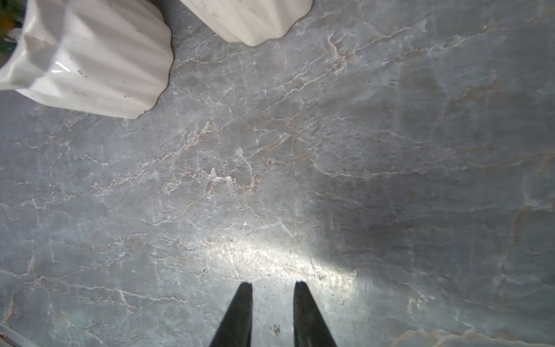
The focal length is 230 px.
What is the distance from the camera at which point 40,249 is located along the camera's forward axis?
233mm

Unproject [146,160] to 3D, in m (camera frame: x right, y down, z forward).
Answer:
(-0.107, -0.010, 0.184)

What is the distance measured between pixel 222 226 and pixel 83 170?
153 millimetres

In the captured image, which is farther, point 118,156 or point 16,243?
point 16,243

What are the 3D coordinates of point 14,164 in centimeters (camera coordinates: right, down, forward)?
(-29.0, -1.0, 24.3)

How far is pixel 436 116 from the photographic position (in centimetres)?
12.2

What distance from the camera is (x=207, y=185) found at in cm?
16.7

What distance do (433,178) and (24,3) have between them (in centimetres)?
22.3

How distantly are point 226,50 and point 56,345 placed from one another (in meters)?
0.31

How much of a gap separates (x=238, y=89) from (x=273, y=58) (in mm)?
30

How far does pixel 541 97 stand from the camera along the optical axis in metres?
0.11

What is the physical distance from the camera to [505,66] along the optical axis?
0.11m

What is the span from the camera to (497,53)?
0.372 feet

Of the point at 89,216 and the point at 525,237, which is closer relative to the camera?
the point at 525,237

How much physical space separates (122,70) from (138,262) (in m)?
0.14

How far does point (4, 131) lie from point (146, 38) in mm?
246

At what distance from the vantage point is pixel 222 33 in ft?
0.47

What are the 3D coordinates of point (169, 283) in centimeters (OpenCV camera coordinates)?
(-8.6, 8.1, 18.1)

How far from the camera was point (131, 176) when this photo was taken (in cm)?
19.0

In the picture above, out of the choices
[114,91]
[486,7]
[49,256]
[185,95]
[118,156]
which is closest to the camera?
[486,7]

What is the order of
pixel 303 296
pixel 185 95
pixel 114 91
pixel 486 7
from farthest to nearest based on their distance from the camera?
1. pixel 185 95
2. pixel 114 91
3. pixel 486 7
4. pixel 303 296

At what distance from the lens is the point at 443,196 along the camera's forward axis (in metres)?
0.12

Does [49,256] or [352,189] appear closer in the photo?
[352,189]
